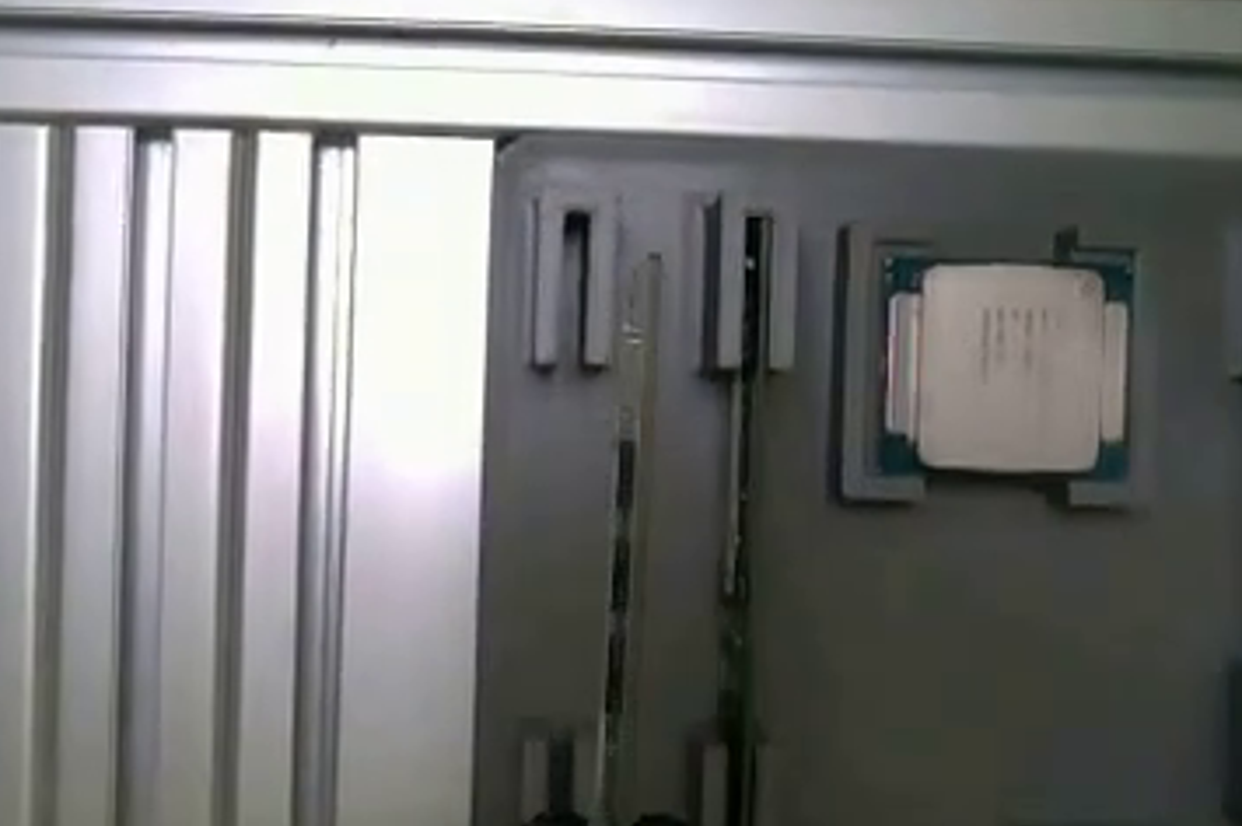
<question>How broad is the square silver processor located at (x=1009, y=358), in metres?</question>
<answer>0.049 metres.</answer>
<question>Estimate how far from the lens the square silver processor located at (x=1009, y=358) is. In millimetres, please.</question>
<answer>278 millimetres.</answer>
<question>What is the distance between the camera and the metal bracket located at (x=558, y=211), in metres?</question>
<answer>0.269 metres.</answer>
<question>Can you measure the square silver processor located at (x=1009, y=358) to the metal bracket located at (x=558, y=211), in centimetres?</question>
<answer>9.6 centimetres.</answer>
